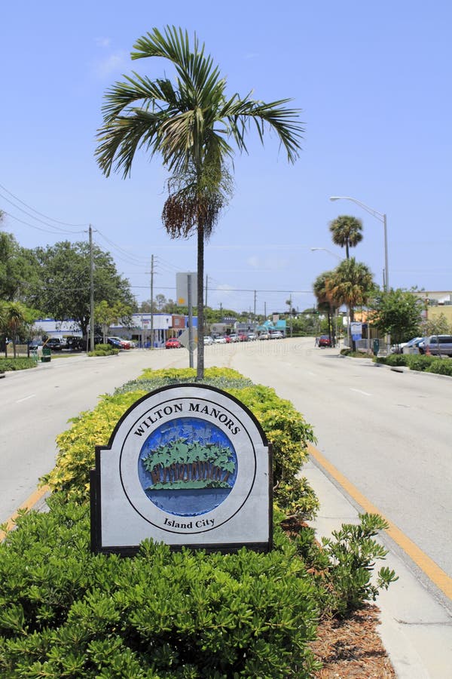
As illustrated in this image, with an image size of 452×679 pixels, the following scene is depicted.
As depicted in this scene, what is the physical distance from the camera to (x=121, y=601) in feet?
9.43

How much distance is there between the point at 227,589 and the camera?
2934mm

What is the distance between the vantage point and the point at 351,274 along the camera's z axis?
5191 centimetres

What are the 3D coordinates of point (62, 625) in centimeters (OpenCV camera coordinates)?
(-74, 130, 300)

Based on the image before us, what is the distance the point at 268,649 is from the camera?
9.05ft

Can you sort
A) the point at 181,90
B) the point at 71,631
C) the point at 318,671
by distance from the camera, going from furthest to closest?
the point at 181,90 → the point at 318,671 → the point at 71,631

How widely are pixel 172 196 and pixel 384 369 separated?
87.1 ft

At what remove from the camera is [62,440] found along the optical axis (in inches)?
222

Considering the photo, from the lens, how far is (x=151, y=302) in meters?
78.2

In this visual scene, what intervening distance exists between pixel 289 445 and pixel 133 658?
311 cm

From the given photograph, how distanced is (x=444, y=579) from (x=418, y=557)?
51 centimetres

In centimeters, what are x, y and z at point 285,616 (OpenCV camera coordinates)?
(26, 119, 284)

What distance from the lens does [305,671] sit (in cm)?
300

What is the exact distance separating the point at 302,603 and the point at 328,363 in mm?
37104

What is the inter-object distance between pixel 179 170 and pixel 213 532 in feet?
21.1

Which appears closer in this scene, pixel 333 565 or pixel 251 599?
pixel 251 599

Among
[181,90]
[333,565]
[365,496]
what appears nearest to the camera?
[333,565]

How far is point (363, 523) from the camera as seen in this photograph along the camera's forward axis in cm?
413

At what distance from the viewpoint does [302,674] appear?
115 inches

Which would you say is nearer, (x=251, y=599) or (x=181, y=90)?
(x=251, y=599)

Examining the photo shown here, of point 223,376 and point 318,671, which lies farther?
point 223,376

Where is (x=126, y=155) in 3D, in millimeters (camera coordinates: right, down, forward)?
(-1377, -2531, 9109)

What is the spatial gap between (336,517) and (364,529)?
8.01ft
